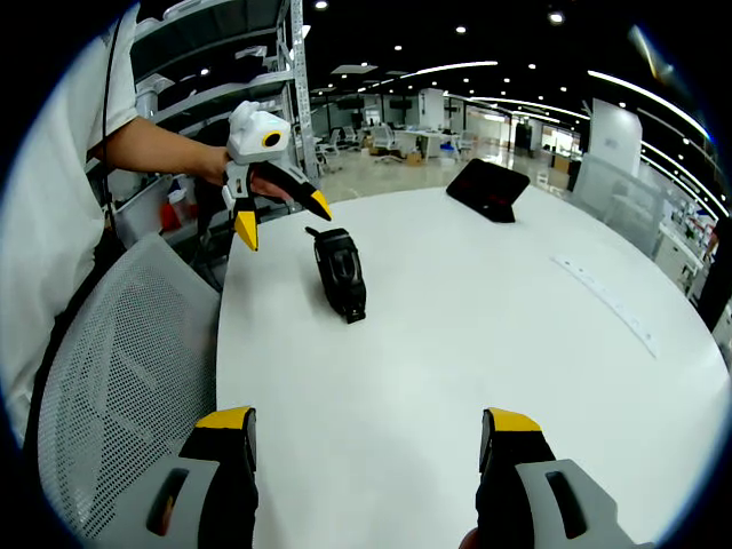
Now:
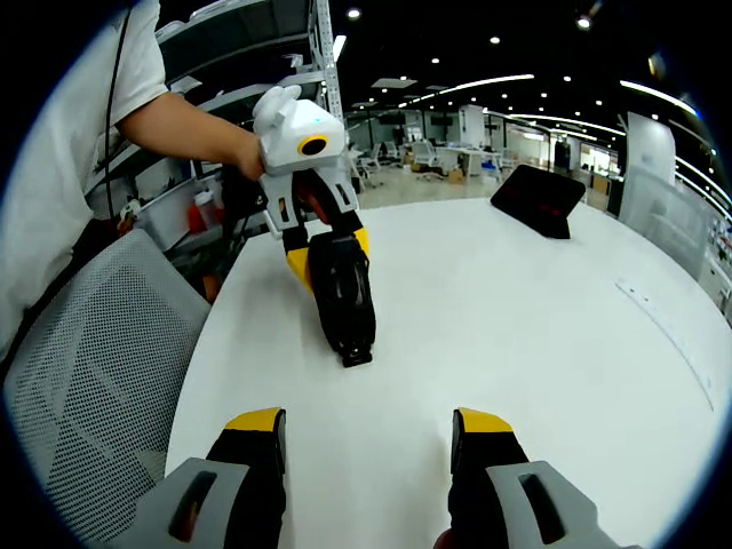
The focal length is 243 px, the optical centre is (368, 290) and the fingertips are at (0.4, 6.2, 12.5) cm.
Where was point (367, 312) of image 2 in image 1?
[363, 284]
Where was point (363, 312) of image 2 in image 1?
[360, 284]
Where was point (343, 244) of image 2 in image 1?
[343, 240]
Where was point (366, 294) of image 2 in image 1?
[359, 273]
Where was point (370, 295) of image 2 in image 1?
[361, 274]
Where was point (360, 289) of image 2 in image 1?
[356, 270]
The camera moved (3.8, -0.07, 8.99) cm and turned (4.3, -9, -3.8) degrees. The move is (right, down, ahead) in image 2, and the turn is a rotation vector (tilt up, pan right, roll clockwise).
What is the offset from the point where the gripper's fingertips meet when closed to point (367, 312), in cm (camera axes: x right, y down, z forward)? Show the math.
Match in image 1: (363, 284)
Lens distortion: small
Corrected for the turn = (363, 284) rotated by (-4.3, 9, 3.8) degrees = (401, 303)
Disparity in x = 401 - 367 = 34 px
Pixels from centre = 401 - 368 = 33 px
Depth = (focal length × move right - pixels from centre × move ahead) / disparity = (243 × 3.8 - 33 × 8.99) / 34 = (923.4 - 296.67) / 34 = 626.73 / 34 = 18.4 cm
Right of the camera = (x - centre x) × depth / focal length = (367 - 368) × 18.4 / 243 = -0.1 cm
Down from the camera = (y - centre y) × depth / focal length = (312 - 290) × 18.4 / 243 = 1.7 cm
Offset = (right, down, depth) - fingertips = (-0.1, 1.7, 18.4) - (0.4, 6.2, 12.5) = (-0.5, -4.5, 5.9) cm
If I closed now, would that point be between the fingertips? no
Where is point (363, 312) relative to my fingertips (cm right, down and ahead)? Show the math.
Match in image 1: (360, 284)
Lens distortion: small
Corrected for the turn = (360, 284) rotated by (-4.3, 9, 3.8) degrees = (398, 303)
Disparity in x = 398 - 363 = 35 px
Pixels from centre = 398 - 368 = 30 px
Depth = (focal length × move right - pixels from centre × move ahead) / disparity = (243 × 3.8 - 30 × 8.99) / 35 = (923.4 - 269.7) / 35 = 653.7 / 35 = 18.7 cm
Right of the camera = (x - centre x) × depth / focal length = (363 - 368) × 18.7 / 243 = -0.4 cm
Down from the camera = (y - centre y) × depth / focal length = (312 - 290) × 18.7 / 243 = 1.7 cm
Offset = (right, down, depth) - fingertips = (-0.4, 1.7, 18.7) - (0.4, 6.2, 12.5) = (-0.8, -4.5, 6.2) cm
If I closed now, would that point be between the fingertips? no
